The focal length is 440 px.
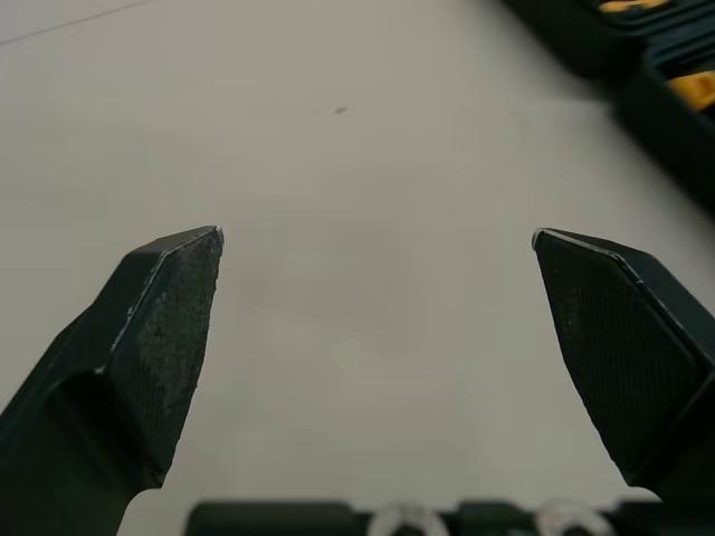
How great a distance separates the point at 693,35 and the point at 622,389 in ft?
0.831

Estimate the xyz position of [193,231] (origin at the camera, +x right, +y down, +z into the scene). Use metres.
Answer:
(-0.033, -0.007, 0.088)

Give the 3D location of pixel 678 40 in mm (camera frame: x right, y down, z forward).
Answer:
(167, -116, 227)

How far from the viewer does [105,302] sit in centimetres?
6.1

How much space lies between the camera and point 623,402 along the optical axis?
0.068 metres

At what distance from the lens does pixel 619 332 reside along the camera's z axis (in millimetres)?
68

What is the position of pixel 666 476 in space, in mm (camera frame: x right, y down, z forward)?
(45, 31, 62)

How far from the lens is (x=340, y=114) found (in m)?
0.211

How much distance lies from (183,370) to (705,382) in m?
0.076

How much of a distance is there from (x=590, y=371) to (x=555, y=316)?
1.5 cm

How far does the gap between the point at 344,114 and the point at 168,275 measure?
0.161m

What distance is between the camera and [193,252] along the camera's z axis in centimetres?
8.1

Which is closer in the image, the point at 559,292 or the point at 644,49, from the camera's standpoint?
the point at 559,292

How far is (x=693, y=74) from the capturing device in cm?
22.1

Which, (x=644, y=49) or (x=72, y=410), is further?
(x=644, y=49)

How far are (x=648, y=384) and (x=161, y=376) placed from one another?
7.2 cm

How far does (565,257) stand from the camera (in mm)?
85

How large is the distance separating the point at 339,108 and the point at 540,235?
0.145 meters

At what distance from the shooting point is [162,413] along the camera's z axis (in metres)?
0.067

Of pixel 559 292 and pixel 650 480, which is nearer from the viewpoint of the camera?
pixel 650 480

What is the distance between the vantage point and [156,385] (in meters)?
0.065

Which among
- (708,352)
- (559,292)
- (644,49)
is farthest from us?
(644,49)

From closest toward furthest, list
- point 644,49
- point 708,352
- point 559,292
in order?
1. point 708,352
2. point 559,292
3. point 644,49
